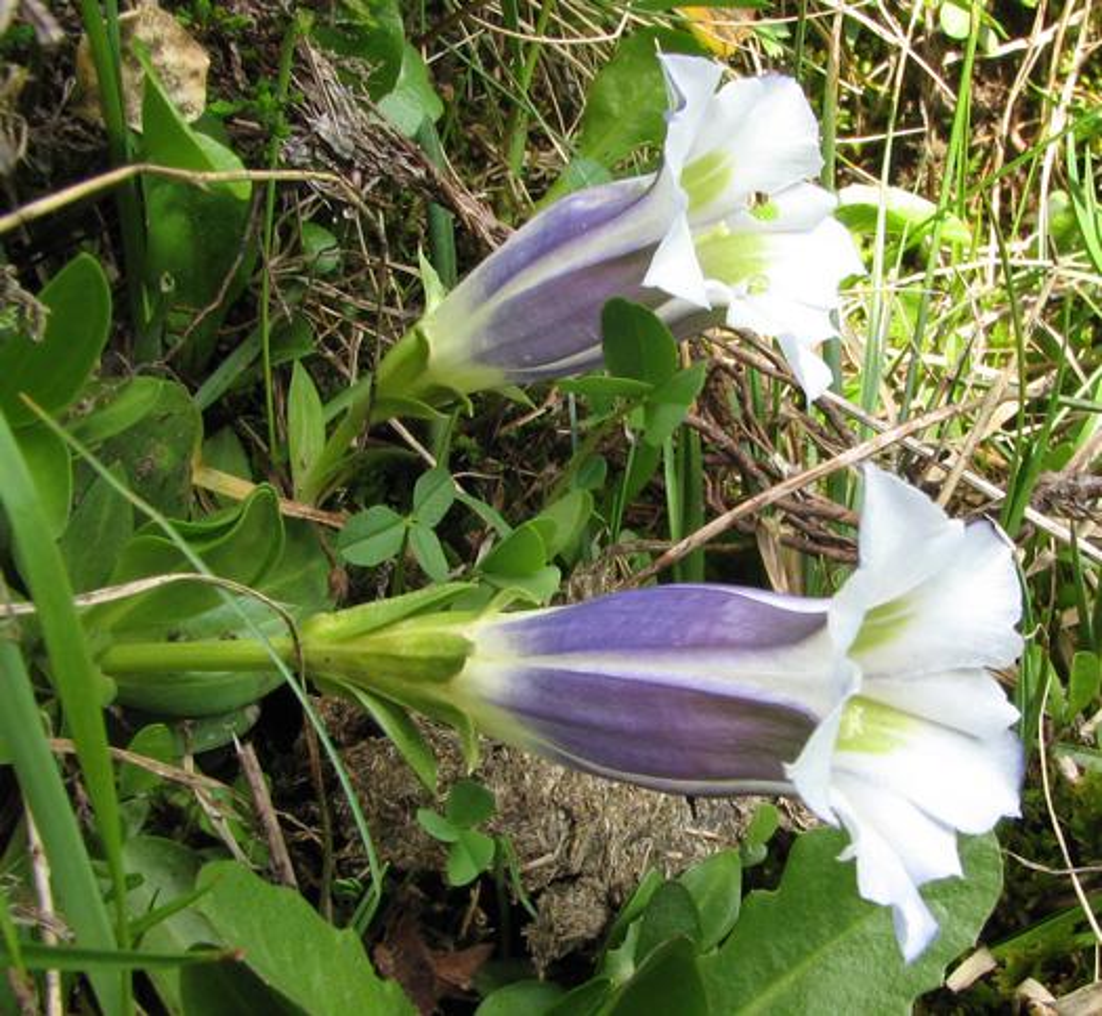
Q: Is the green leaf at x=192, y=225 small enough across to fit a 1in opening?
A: yes
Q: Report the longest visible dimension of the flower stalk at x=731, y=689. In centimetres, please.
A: 7.8cm
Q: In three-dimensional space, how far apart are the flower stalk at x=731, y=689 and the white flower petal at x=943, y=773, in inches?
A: 0.8in
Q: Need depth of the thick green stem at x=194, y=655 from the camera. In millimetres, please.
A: 224mm
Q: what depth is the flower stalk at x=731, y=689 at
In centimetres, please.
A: 19.9cm
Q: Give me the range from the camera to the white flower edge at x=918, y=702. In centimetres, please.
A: 20.6cm
